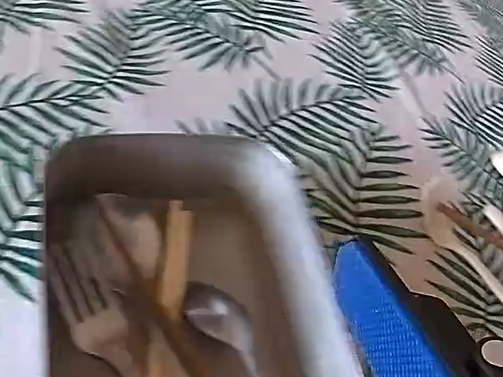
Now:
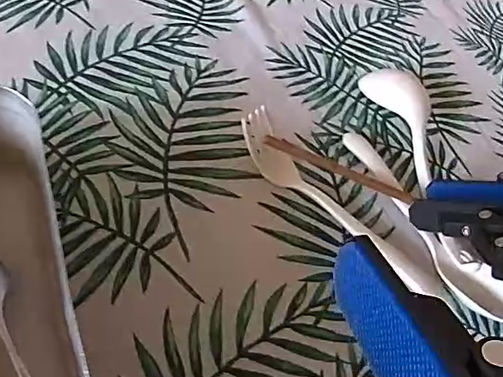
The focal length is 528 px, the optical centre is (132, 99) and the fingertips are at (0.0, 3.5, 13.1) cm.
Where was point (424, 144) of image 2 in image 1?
out of view
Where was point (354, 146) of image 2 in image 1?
[492, 216]
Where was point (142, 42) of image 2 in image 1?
[322, 99]
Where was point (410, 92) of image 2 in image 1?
out of view
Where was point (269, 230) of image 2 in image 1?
[437, 285]
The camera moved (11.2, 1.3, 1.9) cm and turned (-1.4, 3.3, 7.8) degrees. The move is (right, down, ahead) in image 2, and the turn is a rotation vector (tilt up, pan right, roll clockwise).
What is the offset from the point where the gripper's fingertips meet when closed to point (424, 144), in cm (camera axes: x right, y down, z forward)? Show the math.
Match in image 1: out of view, so can't triangulate
Depth ≈ 30.1 cm
Right of the camera ≈ 18.8 cm
Down from the camera ≈ 2.9 cm
Offset = (right, down, depth) - fingertips = (18.8, 2.9, 30.1) - (0.0, 3.5, 13.1) = (18.8, -0.6, 17.0) cm
Between the fingers? no
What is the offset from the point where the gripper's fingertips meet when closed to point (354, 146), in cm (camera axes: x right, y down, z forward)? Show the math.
Match in image 1: (492, 216)
Lens distortion: too large to triangulate
Depth ≈ 30.0 cm
Right of the camera ≈ 13.5 cm
Down from the camera ≈ 2.8 cm
Offset = (right, down, depth) - fingertips = (13.5, 2.8, 30.0) - (0.0, 3.5, 13.1) = (13.5, -0.7, 16.9) cm
Between the fingers? no
